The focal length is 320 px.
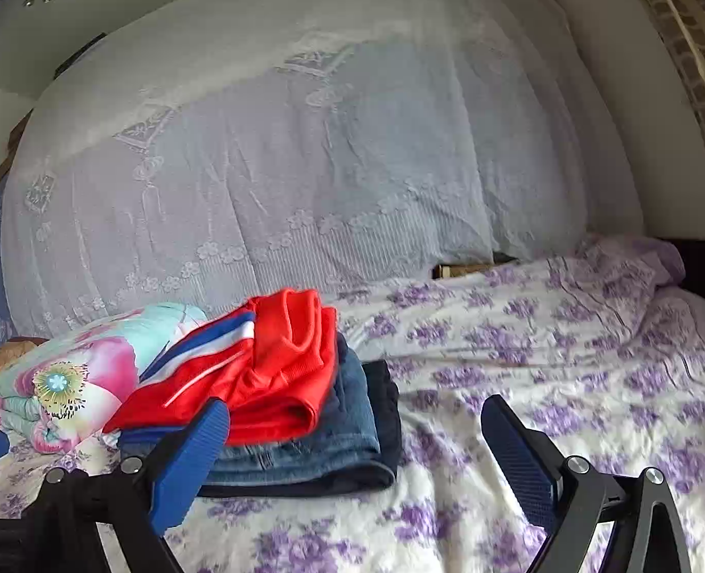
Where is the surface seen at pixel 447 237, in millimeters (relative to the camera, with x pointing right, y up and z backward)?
(166, 87, -527)

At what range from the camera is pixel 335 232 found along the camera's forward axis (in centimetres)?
56.5

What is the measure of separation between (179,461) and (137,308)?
2.238 feet

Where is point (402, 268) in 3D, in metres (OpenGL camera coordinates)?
(0.087, 0.032, -0.547)

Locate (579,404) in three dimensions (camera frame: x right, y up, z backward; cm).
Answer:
(25.1, -12.5, -26.1)

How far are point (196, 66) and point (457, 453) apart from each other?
2.998 ft

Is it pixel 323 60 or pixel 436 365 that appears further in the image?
pixel 323 60

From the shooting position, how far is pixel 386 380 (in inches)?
13.57

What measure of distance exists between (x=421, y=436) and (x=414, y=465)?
1.93 inches

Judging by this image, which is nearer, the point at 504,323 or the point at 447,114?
the point at 504,323

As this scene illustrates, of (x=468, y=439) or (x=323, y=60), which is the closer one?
(x=468, y=439)

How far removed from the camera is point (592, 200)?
0.504 m

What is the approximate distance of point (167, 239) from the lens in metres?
0.614

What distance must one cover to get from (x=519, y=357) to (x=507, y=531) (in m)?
0.268

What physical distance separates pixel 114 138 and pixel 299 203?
0.570 m

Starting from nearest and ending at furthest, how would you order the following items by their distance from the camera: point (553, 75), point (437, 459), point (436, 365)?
point (437, 459)
point (436, 365)
point (553, 75)

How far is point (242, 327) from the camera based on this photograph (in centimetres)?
28.6

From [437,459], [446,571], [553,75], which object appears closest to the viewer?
[446,571]

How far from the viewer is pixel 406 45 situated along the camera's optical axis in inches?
20.36

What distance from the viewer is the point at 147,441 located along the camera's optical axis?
20.1 cm

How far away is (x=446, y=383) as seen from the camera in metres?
0.363

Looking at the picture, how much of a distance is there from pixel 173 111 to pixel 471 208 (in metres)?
0.702

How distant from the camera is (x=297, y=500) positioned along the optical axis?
0.215 meters
